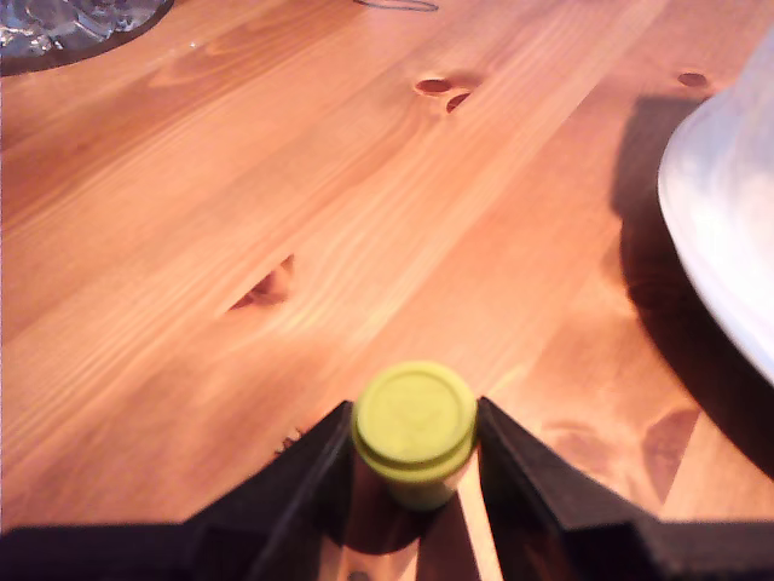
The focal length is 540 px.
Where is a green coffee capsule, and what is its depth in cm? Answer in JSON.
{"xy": [414, 426], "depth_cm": 12.2}
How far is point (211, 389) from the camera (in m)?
0.17
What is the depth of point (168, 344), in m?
0.18
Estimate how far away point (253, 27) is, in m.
0.32
